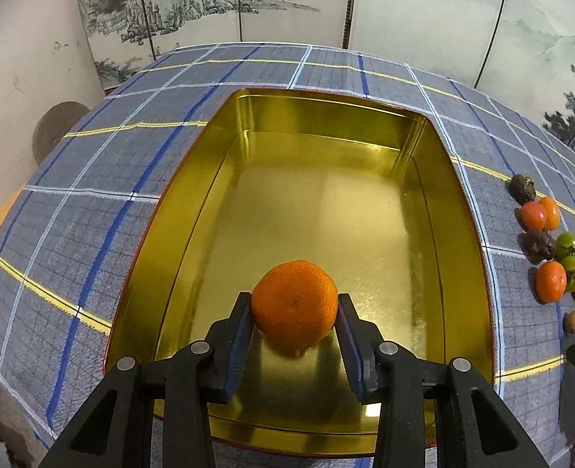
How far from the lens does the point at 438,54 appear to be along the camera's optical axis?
1.878 feet

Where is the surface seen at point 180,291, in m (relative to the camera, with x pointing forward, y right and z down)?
(0.146, -0.067, 0.036)

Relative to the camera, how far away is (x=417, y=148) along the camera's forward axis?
0.663 feet

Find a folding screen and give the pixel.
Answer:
(300, 0)

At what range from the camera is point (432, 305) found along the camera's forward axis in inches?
5.58

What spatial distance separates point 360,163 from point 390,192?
0.038 m

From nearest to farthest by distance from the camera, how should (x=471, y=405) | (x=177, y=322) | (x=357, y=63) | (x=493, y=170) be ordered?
(x=471, y=405) → (x=177, y=322) → (x=493, y=170) → (x=357, y=63)

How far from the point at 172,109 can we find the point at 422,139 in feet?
0.942

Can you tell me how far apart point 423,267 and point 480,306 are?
61 mm

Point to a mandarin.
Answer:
(294, 303)

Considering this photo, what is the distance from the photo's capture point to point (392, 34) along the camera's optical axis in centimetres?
57.5

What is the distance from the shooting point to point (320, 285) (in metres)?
0.105

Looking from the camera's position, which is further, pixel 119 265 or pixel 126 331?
pixel 119 265

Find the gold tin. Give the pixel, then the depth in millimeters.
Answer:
(463, 218), 128 millimeters

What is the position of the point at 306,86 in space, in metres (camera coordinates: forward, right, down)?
(0.300, 0.025, -0.199)

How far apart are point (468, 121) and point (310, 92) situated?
0.912 ft

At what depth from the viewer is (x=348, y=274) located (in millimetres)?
156

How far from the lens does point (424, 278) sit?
153 millimetres

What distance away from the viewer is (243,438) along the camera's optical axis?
101 mm

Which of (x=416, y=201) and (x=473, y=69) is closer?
(x=416, y=201)

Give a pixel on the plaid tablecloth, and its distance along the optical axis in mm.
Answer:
[86,218], 178 mm
